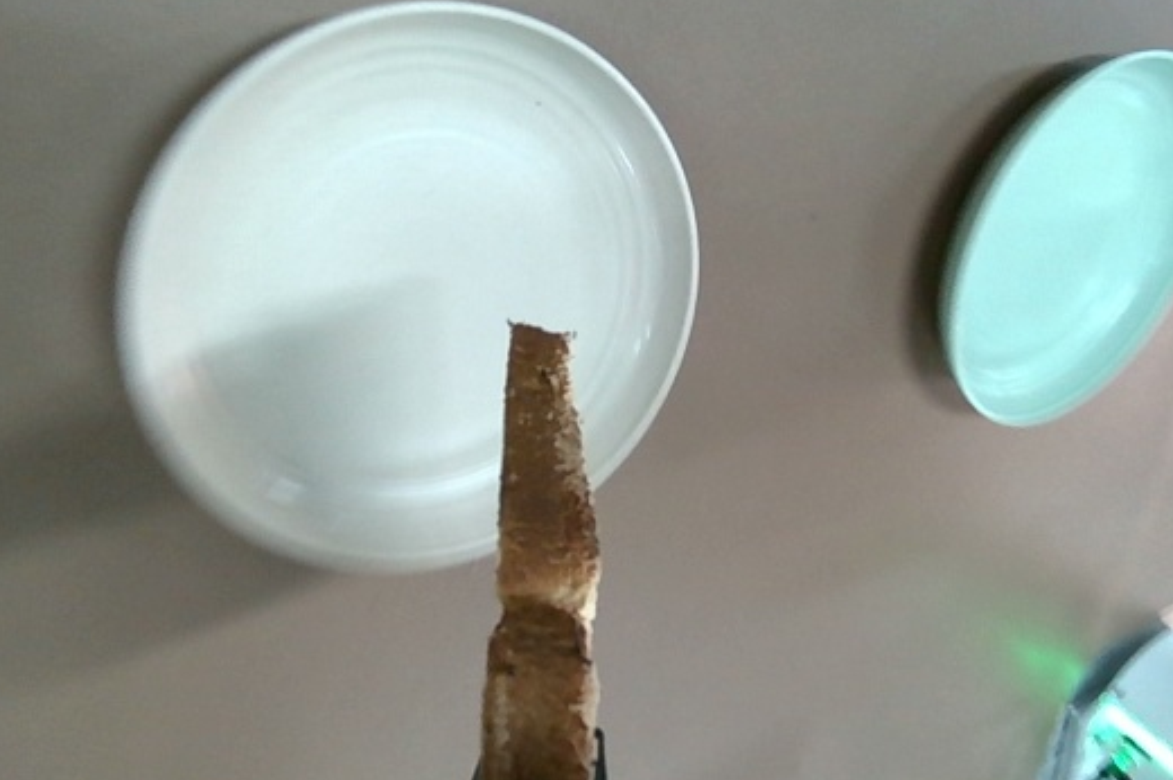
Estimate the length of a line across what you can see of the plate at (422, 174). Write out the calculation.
Real size ≈ 19.8 cm
Opposite edges: (151, 437), (662, 127)
Size in the image = √((662 - 151)² + (437 - 127)²) = 598 px
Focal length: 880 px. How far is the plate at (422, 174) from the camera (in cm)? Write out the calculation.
Depth = focal length × real size / size in the image = 880 × 19.8 / 598 = 29.1 cm
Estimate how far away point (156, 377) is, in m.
0.27
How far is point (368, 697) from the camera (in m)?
0.39
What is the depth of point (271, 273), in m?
0.28
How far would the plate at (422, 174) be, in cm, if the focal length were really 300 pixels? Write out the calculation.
Depth = focal length × real size / size in the image = 300 × 19.8 / 598 = 9.9 cm
